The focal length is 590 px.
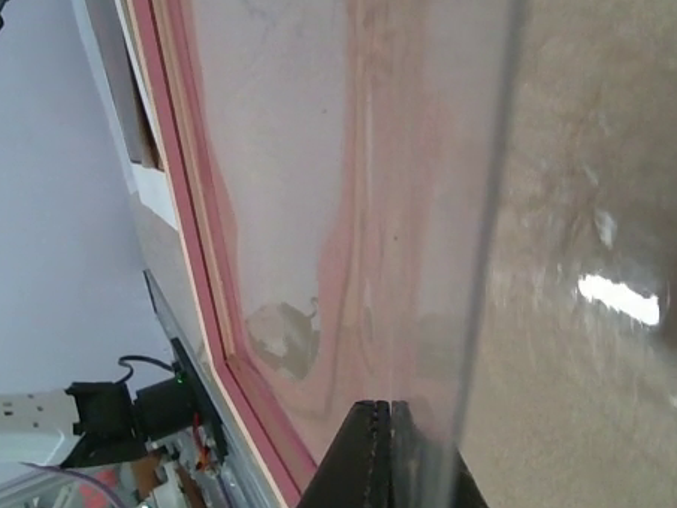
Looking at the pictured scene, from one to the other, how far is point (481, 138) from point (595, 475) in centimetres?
6.6

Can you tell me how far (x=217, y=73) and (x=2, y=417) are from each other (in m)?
0.489

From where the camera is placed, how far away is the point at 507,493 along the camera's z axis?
0.447 feet

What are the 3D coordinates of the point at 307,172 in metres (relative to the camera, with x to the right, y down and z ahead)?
(-0.010, -0.027, 0.194)

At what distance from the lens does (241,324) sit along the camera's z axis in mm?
374

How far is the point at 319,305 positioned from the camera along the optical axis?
22.6 cm

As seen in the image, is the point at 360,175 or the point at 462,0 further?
the point at 360,175

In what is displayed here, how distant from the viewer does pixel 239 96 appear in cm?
23.6

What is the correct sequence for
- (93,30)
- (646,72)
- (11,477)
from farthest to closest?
1. (11,477)
2. (93,30)
3. (646,72)

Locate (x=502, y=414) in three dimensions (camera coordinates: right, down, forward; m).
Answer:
(0.037, 0.036, 0.128)

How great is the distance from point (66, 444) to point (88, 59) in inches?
19.35

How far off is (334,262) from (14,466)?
981 mm

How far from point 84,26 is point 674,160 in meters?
0.777

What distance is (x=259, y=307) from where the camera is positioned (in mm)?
315

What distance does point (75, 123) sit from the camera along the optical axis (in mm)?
853

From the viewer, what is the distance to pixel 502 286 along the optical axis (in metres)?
0.114

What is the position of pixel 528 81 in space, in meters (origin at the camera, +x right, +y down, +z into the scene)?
(0.031, -0.028, 0.091)

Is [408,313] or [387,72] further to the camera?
[408,313]

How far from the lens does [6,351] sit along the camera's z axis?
3.027 ft

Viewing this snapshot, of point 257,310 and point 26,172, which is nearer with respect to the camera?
point 257,310

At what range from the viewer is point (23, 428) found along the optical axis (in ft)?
1.956

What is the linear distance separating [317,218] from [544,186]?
11.2 centimetres

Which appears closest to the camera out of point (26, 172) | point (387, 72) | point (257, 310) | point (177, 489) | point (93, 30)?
point (387, 72)
